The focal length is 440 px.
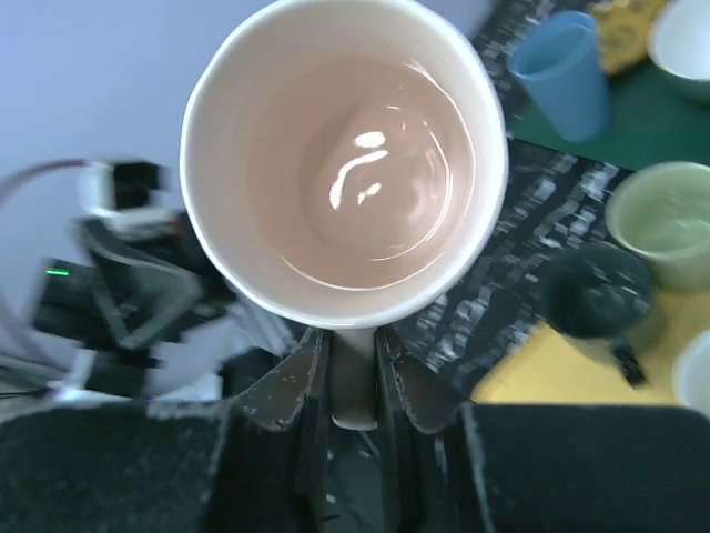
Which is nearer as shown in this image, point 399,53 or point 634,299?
point 399,53

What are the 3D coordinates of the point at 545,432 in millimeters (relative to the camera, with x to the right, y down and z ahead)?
(14, 12, 32)

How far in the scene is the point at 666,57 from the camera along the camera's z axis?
439 millimetres

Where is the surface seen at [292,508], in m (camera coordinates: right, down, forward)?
(-0.010, 0.035, 0.064)

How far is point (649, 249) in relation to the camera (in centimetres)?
40.1

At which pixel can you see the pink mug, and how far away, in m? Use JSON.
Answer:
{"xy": [344, 167], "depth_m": 0.142}

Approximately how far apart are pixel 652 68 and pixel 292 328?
625 millimetres

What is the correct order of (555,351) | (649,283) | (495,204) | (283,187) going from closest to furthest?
(495,204) → (283,187) → (649,283) → (555,351)

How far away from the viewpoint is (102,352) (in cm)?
40.8

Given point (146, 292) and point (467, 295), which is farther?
point (467, 295)

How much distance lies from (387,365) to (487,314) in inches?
17.51

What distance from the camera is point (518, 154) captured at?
59.7cm

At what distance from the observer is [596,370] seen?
1.357 feet

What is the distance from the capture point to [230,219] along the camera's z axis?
12.4cm

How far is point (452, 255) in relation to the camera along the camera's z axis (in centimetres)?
11.0

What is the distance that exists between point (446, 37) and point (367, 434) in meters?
0.516

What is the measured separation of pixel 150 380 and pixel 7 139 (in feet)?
1.333

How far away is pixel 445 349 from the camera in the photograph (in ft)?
1.750
